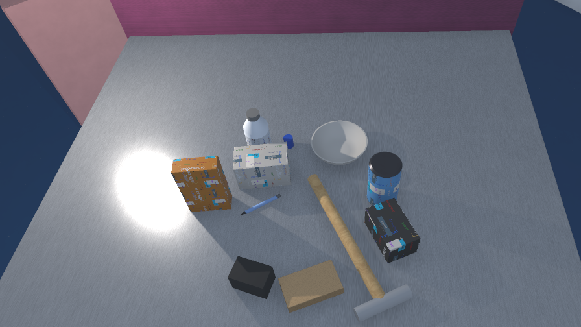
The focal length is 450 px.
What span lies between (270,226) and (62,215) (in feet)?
1.62

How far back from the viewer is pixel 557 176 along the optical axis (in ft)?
6.43

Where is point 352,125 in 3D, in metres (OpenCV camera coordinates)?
(0.150, -0.092, 1.081)

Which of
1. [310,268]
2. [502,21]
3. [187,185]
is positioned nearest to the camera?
[310,268]

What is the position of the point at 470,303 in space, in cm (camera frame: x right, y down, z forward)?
(33.3, 25.9, 82.4)

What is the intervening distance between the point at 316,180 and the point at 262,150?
0.14 meters

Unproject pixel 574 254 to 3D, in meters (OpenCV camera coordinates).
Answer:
(0.549, 0.175, 0.863)

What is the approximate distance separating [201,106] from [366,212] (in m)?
0.57

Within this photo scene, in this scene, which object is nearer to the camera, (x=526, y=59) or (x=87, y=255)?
(x=87, y=255)

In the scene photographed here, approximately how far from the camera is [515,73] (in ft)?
3.88

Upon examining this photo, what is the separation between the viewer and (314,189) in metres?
0.99

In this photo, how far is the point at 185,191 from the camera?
94.5 centimetres

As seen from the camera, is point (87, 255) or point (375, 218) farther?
point (87, 255)

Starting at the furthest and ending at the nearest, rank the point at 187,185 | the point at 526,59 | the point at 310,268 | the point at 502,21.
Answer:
the point at 526,59 > the point at 502,21 > the point at 187,185 > the point at 310,268

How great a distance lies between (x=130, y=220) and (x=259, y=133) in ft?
1.16

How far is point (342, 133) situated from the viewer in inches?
43.16

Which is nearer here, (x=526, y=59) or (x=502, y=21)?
(x=502, y=21)

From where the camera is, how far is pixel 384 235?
2.834 ft

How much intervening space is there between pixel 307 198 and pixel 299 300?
24.5 cm

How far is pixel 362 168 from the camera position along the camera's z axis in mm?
1039

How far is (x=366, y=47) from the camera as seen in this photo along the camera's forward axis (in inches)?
51.55

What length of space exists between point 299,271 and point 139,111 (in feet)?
2.21

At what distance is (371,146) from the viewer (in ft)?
3.53
